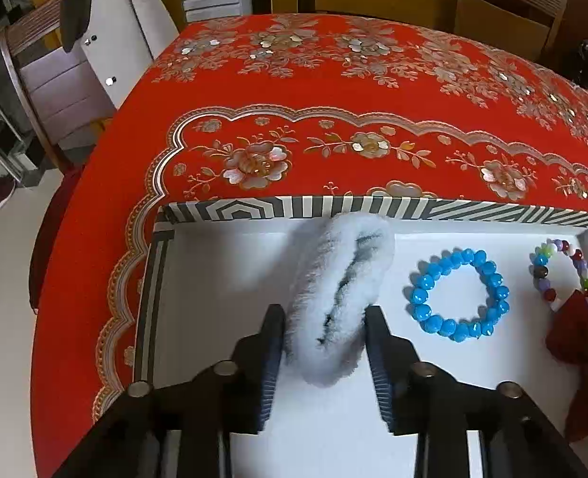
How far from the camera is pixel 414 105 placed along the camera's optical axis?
23.1 centimetres

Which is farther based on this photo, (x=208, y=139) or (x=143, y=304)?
(x=208, y=139)

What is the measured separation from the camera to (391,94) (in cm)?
23.8

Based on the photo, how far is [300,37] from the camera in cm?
29.3

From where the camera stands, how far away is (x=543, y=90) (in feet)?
0.90

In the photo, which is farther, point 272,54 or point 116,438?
point 272,54

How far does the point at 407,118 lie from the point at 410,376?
21.8 cm

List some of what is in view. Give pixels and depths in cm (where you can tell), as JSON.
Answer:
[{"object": "fluffy pale scrunchie", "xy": [341, 277], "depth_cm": 11.4}, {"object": "red floral tablecloth", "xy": [350, 91], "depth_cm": 23.9}, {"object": "blue bead bracelet", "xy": [450, 332]}, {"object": "dark red bow", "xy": [579, 334]}, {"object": "multicoloured bead bracelet", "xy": [538, 267]}]

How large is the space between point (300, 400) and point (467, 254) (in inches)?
5.04

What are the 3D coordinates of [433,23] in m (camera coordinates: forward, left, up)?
(0.577, -0.364, 0.603)

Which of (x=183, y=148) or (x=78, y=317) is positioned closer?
(x=78, y=317)

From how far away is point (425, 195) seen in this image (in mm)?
187

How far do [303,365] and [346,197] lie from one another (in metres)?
0.08

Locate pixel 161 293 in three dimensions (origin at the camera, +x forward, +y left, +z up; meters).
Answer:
(0.141, 0.070, -0.028)

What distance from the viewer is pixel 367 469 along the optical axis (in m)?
0.11

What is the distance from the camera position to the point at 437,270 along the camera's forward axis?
0.500ft

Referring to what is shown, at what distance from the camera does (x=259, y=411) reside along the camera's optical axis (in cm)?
6.7

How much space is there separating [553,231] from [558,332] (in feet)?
0.26
